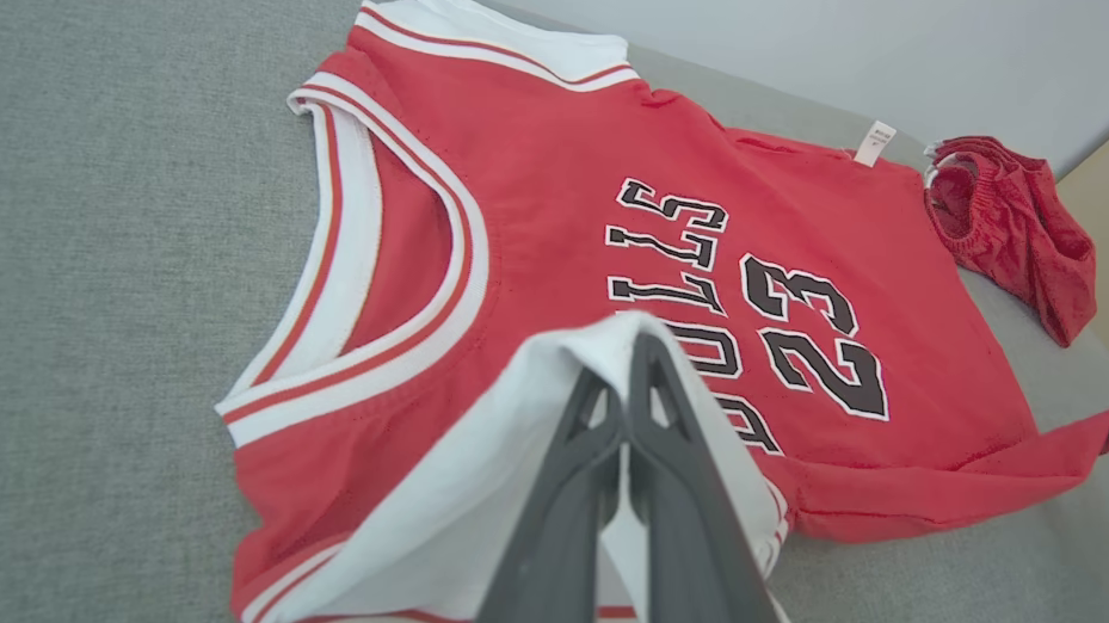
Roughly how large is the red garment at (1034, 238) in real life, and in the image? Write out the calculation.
Real span ≈ 15.1 cm
Edges: (937, 159), (1094, 287)
Span in pixels = sqrt((1094 - 937)^2 + (287 - 159)^2) = 203 px
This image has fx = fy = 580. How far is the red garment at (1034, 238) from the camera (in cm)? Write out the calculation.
Depth = focal length * real span / span in pixels = 580 * 15.1 / 203 = 43.1 cm
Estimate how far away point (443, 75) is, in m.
0.265
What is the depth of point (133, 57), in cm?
21.0
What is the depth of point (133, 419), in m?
0.149
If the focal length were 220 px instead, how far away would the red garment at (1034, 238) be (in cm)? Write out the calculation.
Depth = focal length * real span / span in pixels = 220 * 15.1 / 203 = 16.4 cm
